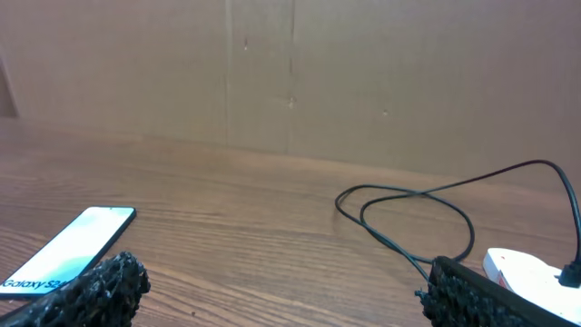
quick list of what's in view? A phone-like slab, a dark cable, a white block with a plug in it, a wooden surface, a cardboard backdrop and two black gripper fingertips.
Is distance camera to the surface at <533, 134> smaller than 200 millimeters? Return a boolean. False
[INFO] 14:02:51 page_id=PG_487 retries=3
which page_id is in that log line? PG_487
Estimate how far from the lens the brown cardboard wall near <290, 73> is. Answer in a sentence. It's roughly 593 millimeters from the lens.
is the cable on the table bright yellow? No, it's dark, nearly black.
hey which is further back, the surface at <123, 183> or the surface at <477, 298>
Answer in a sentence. The surface at <123, 183> is further.
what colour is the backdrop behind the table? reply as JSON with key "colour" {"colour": "brown"}
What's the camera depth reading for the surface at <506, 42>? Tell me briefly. Roughly 478 millimeters from the viewpoint.
